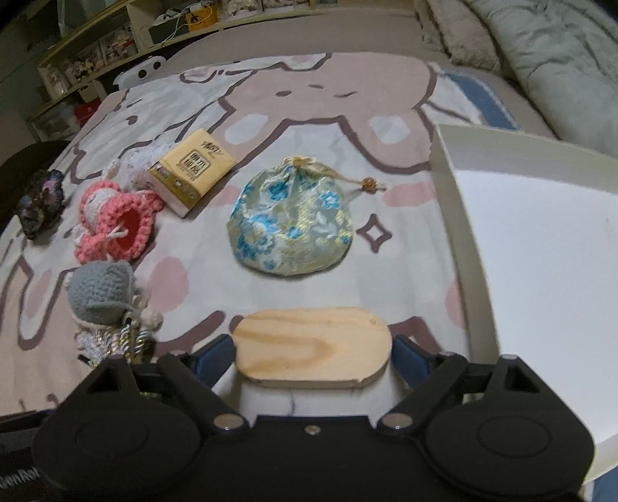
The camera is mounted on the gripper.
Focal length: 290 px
I want to know how far the surface at (198, 39) is from the camera. Use metres. Number only. 0.761
Along the viewing direction, how far away is the surface at (206, 290), in metres? Number only. 0.195
Do you think the surface at (129, 231) or the surface at (408, 317) is closer to the camera? surface at (408, 317)
